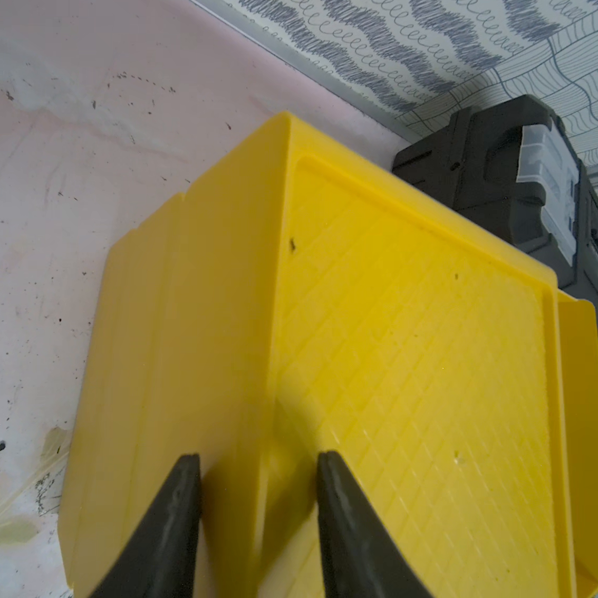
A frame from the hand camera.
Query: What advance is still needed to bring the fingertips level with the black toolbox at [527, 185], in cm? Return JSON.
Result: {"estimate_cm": 26.9}
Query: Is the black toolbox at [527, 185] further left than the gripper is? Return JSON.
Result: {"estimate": false}
